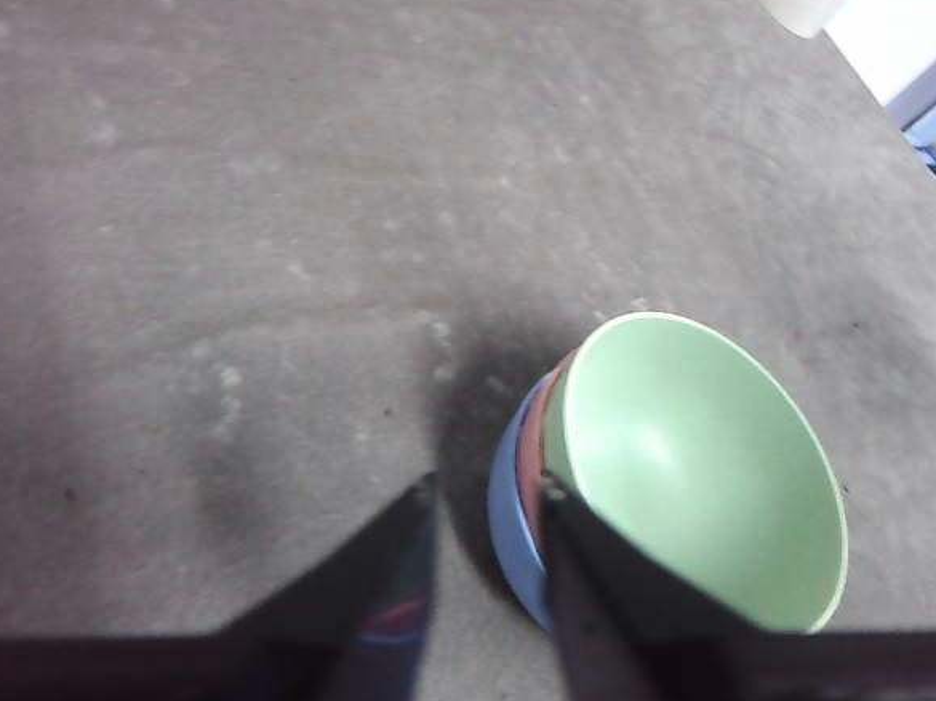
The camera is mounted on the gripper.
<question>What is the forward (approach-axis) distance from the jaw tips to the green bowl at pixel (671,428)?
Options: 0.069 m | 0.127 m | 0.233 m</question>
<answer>0.233 m</answer>
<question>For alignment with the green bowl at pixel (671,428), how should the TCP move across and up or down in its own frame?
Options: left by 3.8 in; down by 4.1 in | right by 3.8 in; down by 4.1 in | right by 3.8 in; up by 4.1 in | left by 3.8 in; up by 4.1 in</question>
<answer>right by 3.8 in; down by 4.1 in</answer>
